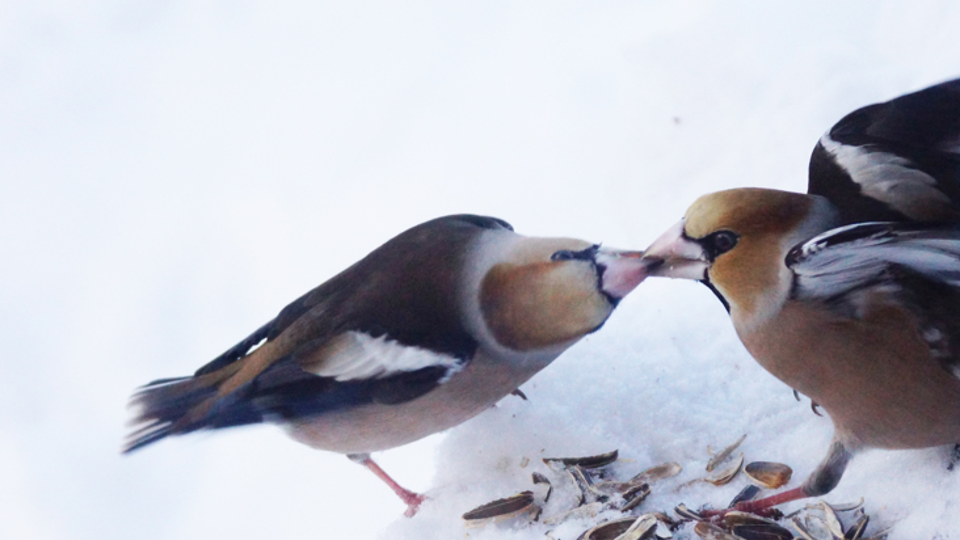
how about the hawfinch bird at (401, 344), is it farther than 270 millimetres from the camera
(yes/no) Yes
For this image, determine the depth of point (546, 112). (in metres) Roughly 0.457 metres
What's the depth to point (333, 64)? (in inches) Roughly 16.0 inches
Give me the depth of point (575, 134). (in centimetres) Roughly 45.9 centimetres
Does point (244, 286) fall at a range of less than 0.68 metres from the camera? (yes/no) Yes
